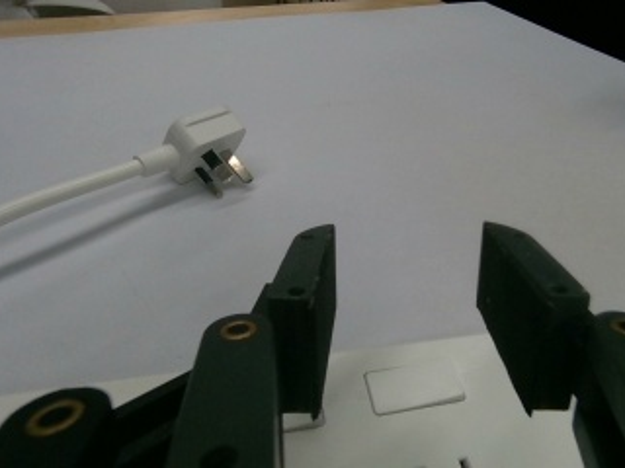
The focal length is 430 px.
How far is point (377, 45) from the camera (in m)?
0.42
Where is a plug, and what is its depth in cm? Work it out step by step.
Location: (196, 151)
Edge pixels: (178, 119), (213, 193)
Size in pixels = √((213 − 178)² + (193 − 119)²) = 82 px
True size ≈ 4.1 cm
Depth = focal length × true size / size in pixels = 430 × 4.1 / 82 = 21.5 cm
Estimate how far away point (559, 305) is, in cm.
7.1
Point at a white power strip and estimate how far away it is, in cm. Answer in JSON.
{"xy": [452, 424], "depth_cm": 12.3}
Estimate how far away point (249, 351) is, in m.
0.06
